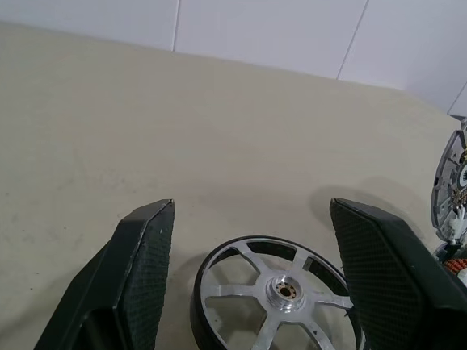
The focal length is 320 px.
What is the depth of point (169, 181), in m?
0.254
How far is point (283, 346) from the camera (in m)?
0.152
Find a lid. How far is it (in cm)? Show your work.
Position in the image: (457, 192)
Endpoints: (458, 130), (458, 242)
Size in pixels = 242 - 130 = 112 px
Physical size: about 7.2 cm
Depth = focal length * physical size / size in pixels = 320 * 7.2 / 112 = 20.6 cm
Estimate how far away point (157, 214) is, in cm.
8.6
